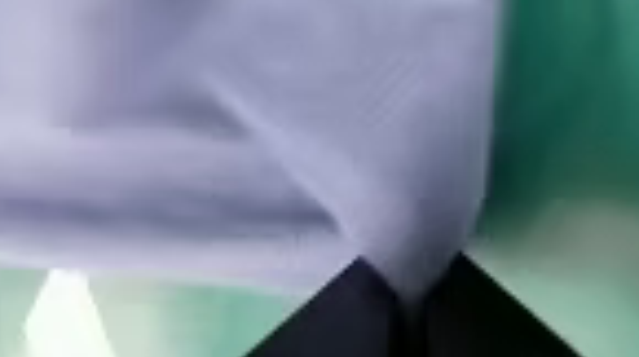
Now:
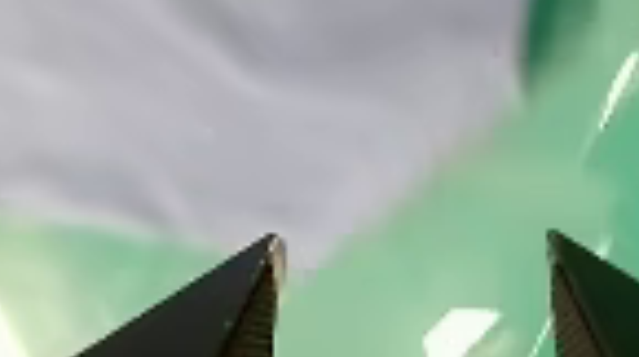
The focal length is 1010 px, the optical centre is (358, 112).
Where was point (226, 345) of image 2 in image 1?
on the gripper
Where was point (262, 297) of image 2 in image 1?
on the gripper
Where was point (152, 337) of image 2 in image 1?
on the gripper
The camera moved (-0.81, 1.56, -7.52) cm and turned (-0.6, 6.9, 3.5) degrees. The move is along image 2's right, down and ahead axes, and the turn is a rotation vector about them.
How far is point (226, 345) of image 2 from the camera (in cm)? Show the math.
Match in image 1: it moves with the camera, so can't triangulate
Depth ≈ 13.4 cm
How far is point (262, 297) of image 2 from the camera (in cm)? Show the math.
Match in image 1: it moves with the camera, so can't triangulate
Depth ≈ 15.1 cm
